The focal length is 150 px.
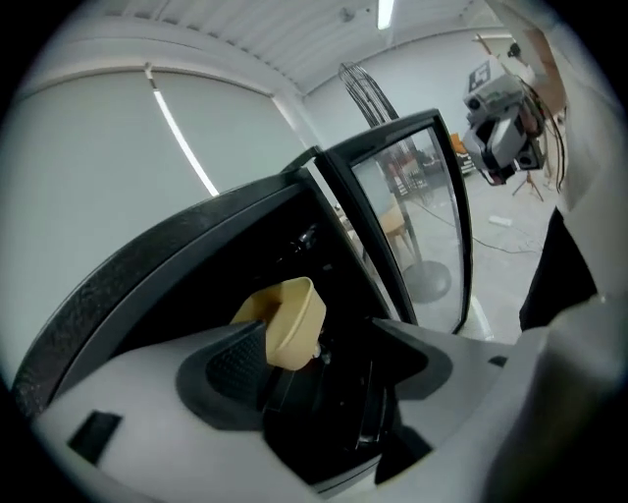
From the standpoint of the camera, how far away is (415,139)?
26.5cm

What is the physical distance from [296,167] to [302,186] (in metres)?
0.032

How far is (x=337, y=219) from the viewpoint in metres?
0.251

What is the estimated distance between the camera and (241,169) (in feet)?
2.875

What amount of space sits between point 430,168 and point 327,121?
2.166 meters

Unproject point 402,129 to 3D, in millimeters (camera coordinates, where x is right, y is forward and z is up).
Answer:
(182, 233, 254)

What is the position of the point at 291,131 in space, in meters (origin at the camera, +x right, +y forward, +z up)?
(-0.331, 1.694, 1.625)

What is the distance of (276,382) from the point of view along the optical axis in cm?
29.8

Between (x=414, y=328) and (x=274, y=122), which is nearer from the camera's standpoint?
(x=414, y=328)

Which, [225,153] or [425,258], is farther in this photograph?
[225,153]

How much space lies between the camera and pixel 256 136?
108.4 centimetres

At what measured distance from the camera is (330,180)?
0.211 metres

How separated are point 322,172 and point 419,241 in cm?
31.0

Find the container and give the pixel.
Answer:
[290,319]

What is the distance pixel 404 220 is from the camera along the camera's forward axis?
1.024 ft

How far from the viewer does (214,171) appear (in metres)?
0.702

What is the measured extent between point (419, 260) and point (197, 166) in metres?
1.086

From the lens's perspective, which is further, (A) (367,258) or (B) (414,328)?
(A) (367,258)
